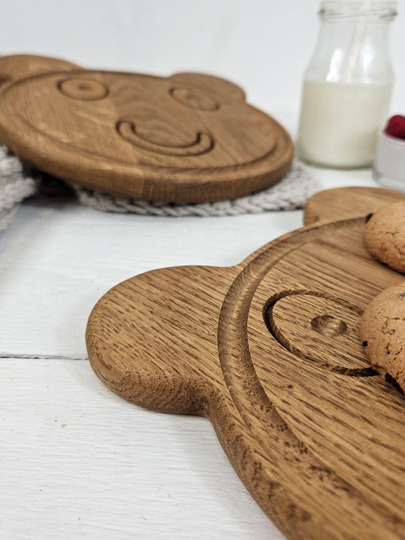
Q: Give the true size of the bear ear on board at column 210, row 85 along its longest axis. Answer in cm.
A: 7.2cm
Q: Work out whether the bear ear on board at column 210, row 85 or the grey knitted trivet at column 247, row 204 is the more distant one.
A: the bear ear on board
